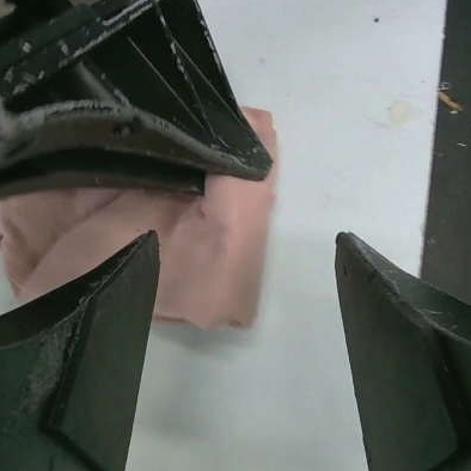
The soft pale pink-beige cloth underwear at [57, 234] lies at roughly 216 mm from the camera.
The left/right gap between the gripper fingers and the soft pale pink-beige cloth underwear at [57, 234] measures 88 mm left.
